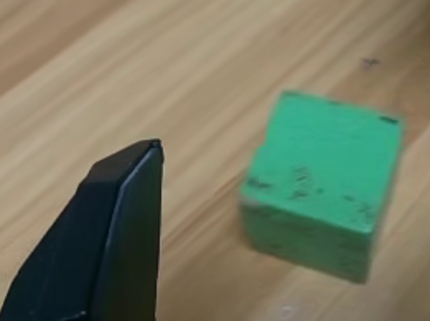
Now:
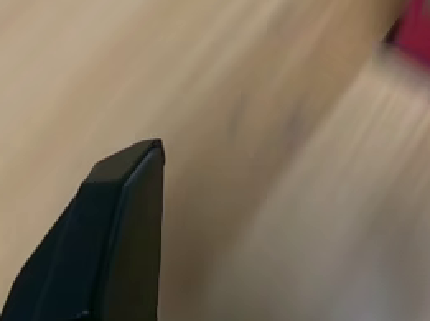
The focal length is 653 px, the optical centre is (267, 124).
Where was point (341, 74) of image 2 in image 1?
[419, 123]
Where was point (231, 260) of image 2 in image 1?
[308, 278]
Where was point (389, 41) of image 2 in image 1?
out of view
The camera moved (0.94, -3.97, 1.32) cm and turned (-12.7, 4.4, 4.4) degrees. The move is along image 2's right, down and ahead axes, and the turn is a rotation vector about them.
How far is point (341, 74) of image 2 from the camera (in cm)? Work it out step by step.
In image 1: (419, 123)
Lens distortion: small
Without the rotation = (419, 123) rotated by (12.7, -4.4, -4.4) degrees = (364, -33)
Disparity in y = -33 - 74 = -107 px
Pixels from centre = -33 - 124 = -157 px
Depth = (focal length * move down - pixels from centre * move ahead) / disparity = (653 * (-3.97) - (-157) * 1.32) / (-107) = (-2592.41 - (-207.24)) / (-107) = -2385.17 / (-107) = 22.3 cm
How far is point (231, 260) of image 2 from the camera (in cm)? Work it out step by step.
In image 1: (308, 278)
Lens distortion: small
Without the rotation = (308, 278) rotated by (12.7, -4.4, -4.4) degrees = (263, 129)
Disparity in y = 129 - 260 = -131 px
Pixels from centre = 129 - 124 = 5 px
Depth = (focal length * move down - pixels from centre * move ahead) / disparity = (653 * (-3.97) - 5 * 1.32) / (-131) = (-2592.41 - 6.6) / (-131) = -2599.01 / (-131) = 19.8 cm
